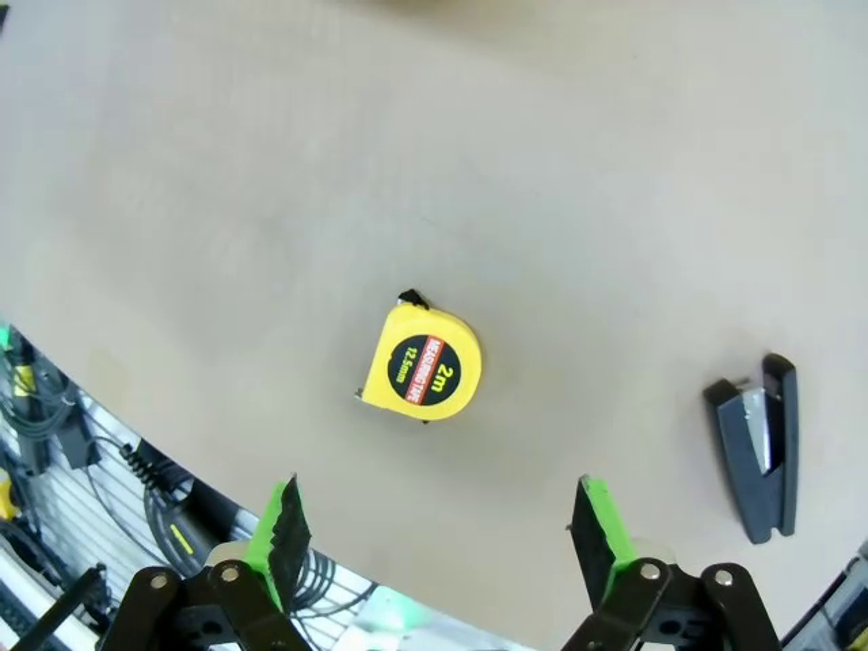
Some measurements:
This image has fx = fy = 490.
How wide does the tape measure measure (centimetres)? 5.7 centimeters
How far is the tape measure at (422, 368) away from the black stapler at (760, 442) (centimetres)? 20.2 centimeters
